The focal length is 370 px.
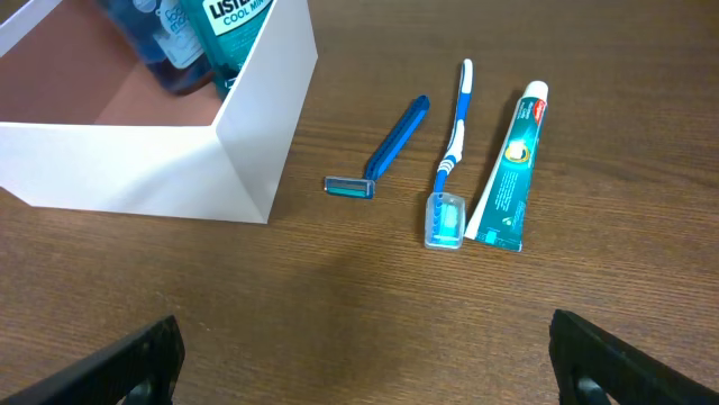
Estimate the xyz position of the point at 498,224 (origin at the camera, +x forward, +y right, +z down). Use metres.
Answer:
(0.227, 0.088, 0.015)

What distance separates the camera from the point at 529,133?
25.5cm

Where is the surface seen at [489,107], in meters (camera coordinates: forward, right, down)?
(0.300, 0.110, -0.077)

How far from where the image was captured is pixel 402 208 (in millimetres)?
252

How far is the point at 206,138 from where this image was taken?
18.3 cm

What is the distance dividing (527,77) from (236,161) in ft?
0.850

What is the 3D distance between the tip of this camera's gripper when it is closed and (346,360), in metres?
0.118

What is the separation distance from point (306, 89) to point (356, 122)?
0.061 metres

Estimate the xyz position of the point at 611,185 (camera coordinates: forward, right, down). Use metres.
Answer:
(0.248, 0.175, -0.011)

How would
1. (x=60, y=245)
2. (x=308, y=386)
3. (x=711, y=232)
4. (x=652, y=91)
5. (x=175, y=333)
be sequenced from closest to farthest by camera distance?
(x=175, y=333) < (x=308, y=386) < (x=711, y=232) < (x=60, y=245) < (x=652, y=91)

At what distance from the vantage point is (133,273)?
24.1cm

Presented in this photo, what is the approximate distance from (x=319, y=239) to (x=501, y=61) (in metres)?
0.237

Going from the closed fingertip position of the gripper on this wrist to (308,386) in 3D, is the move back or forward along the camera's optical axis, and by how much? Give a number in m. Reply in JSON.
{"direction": "forward", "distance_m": 0.099}

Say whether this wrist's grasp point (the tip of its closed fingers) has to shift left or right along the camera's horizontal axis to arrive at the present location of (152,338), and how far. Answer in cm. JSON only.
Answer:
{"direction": "left", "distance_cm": 4.7}

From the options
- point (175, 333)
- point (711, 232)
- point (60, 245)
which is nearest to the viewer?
point (175, 333)

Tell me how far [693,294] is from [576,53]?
0.226 m

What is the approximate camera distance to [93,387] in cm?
6.6

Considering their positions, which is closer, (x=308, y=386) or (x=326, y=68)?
(x=308, y=386)

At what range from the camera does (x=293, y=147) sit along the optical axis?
0.293 meters

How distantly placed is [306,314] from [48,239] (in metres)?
0.204

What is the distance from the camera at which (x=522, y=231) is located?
0.234 meters

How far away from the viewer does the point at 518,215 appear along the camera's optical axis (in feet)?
0.744

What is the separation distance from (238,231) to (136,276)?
0.072m

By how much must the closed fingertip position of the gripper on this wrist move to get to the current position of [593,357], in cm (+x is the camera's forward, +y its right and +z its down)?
(-1.8, 5.1, -0.2)

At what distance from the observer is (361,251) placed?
0.236 meters

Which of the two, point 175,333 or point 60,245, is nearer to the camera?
point 175,333

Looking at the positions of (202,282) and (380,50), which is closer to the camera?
(202,282)
